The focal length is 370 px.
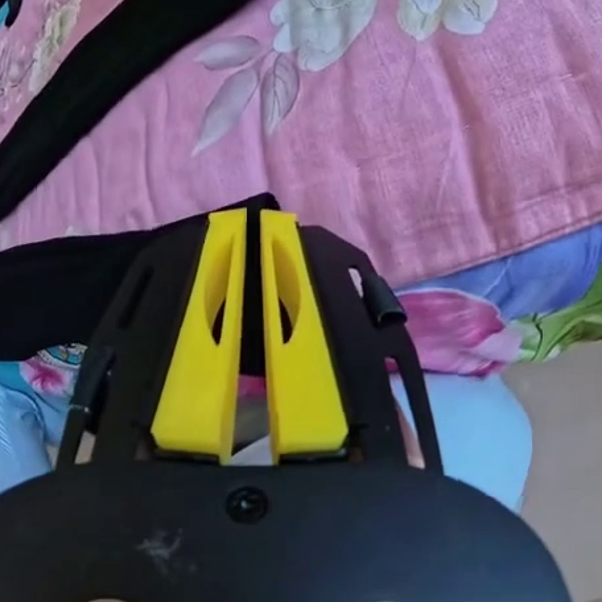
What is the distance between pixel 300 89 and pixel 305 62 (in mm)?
19

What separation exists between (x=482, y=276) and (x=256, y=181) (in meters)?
0.137

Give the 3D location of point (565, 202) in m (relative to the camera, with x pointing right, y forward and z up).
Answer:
(0.121, 0.142, 0.037)

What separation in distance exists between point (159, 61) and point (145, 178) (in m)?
0.110

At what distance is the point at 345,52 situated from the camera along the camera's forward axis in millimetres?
181

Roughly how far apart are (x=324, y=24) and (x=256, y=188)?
0.114 meters

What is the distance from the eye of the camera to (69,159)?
0.326 meters

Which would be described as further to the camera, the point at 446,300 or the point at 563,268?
the point at 446,300

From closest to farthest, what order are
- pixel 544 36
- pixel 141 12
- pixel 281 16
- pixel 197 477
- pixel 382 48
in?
pixel 197 477, pixel 544 36, pixel 382 48, pixel 281 16, pixel 141 12

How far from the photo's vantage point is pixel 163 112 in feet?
0.821

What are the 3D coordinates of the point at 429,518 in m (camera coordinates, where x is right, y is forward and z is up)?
(0.020, 0.052, -0.034)

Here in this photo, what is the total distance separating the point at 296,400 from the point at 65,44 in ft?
1.887

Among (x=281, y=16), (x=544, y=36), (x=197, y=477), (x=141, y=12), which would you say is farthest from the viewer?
(x=141, y=12)

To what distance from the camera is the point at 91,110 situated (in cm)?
29.5

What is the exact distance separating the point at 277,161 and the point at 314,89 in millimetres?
49

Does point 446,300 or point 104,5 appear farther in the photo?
point 104,5

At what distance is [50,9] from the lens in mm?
421

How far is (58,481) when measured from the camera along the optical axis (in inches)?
1.92

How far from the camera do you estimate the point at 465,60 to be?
0.487 ft

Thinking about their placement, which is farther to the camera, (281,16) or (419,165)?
(281,16)

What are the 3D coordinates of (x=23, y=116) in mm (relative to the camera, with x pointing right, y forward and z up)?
(-404, 393, 251)

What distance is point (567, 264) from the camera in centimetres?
15.3

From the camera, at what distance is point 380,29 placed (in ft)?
0.553
